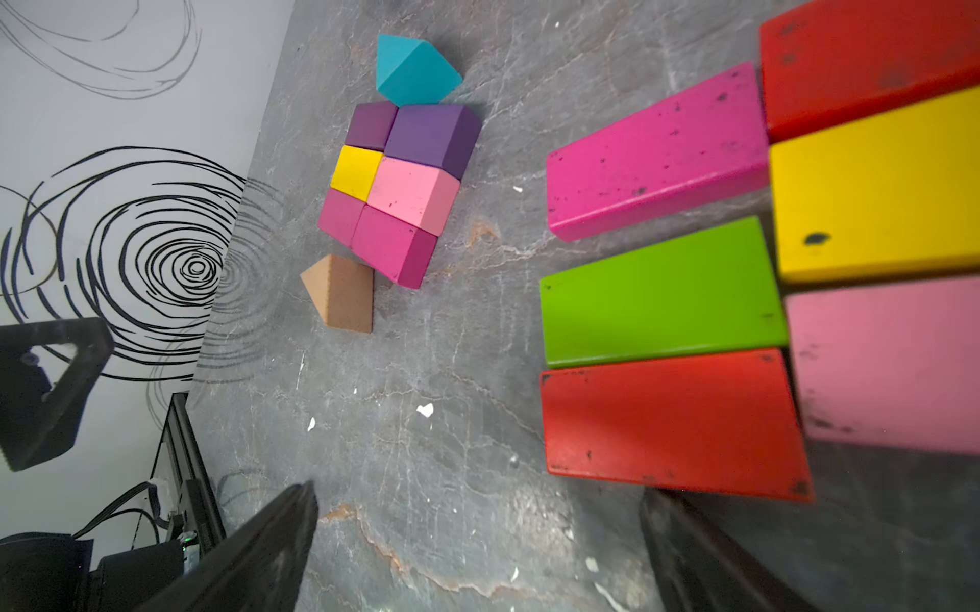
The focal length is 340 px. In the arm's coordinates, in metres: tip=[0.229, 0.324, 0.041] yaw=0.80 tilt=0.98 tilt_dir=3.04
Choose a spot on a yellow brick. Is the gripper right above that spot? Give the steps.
Yellow brick: at (876, 183)
Going straight down, the gripper lands at: (546, 480)
Offset right in the picture: about 0.088 m
Offset up in the picture: about 0.066 m
Picture right, in the arm's axes = (cos(yaw), sin(yaw)) = (cos(0.80), sin(0.80)) = (0.697, 0.717)
Picture up, in the arm's axes = (-sin(yaw), cos(yaw)) = (-0.717, 0.697)
Move = offset right * picture right + offset up * picture up = 0.088 * (0.697, 0.717) + 0.066 * (-0.717, 0.697) = (0.014, 0.109) m
New position = tip + move = (0.229, 0.324) + (0.014, 0.109) = (0.243, 0.433) m
Length of the move = sqrt(0.014^2 + 0.109^2) = 0.110 m
Lined up (within 0.02 m)? 0.110 >= 0.02, so no
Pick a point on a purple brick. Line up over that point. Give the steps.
Purple brick: at (434, 130)
Going straight down, the gripper lands at: (546, 480)
Offset right in the picture: about -0.049 m
Offset up in the picture: about 0.149 m
Picture right, in the arm's axes = (cos(yaw), sin(yaw)) = (cos(0.80), sin(0.80)) = (0.697, 0.717)
Picture up, in the arm's axes = (-sin(yaw), cos(yaw)) = (-0.717, 0.697)
Move = offset right * picture right + offset up * picture up = -0.049 * (0.697, 0.717) + 0.149 * (-0.717, 0.697) = (-0.141, 0.069) m
New position = tip + move = (0.229, 0.324) + (-0.141, 0.069) = (0.088, 0.393) m
Length of the move = sqrt((-0.141)^2 + 0.069^2) = 0.157 m
Lined up to begin with (within 0.02 m)? 0.157 >= 0.02, so no
